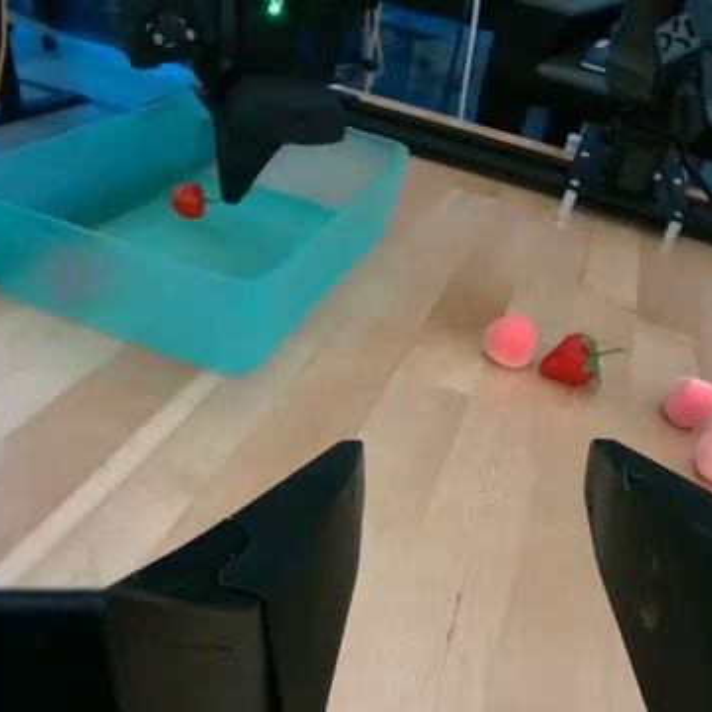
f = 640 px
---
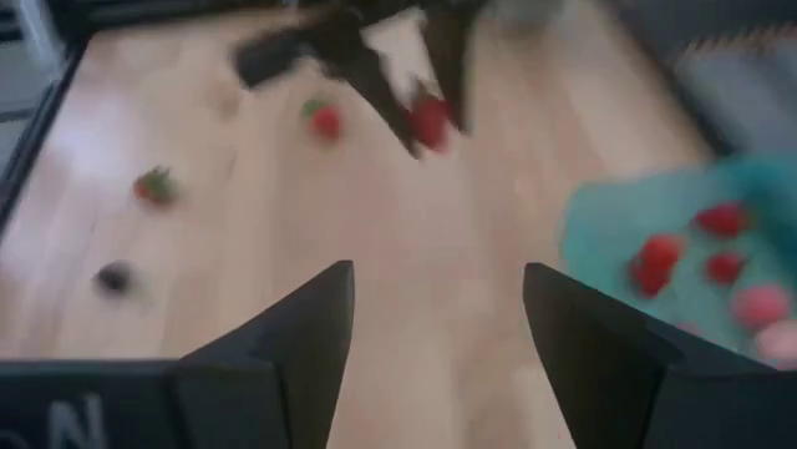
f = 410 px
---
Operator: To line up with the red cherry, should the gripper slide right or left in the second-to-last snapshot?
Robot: left
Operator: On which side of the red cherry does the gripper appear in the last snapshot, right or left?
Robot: left
